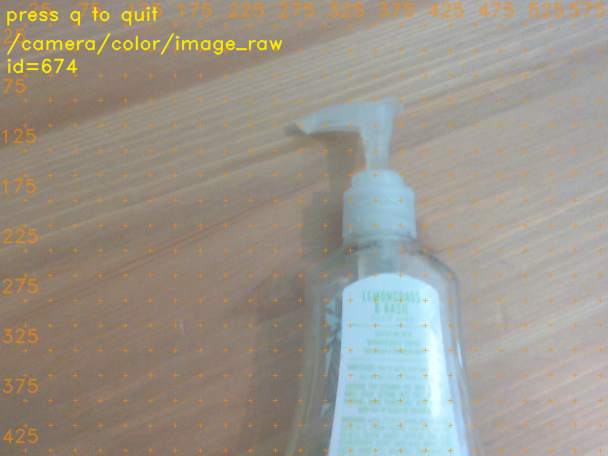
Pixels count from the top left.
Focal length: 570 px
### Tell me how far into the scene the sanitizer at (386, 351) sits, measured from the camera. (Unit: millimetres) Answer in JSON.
{"estimate_mm": 197}

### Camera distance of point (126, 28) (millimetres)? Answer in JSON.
{"estimate_mm": 256}

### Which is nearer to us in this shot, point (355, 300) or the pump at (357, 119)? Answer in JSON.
{"estimate": "point (355, 300)"}

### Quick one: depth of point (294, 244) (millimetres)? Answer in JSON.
{"estimate_mm": 235}

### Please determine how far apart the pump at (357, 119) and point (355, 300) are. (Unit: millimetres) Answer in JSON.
{"estimate_mm": 87}

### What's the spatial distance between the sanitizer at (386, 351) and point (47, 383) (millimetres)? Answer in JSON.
{"estimate_mm": 125}

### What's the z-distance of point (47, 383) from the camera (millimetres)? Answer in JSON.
{"estimate_mm": 214}

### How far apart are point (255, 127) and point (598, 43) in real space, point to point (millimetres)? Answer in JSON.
{"estimate_mm": 168}

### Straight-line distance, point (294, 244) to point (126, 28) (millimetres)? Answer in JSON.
{"estimate_mm": 123}

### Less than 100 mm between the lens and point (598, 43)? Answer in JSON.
{"estimate": false}

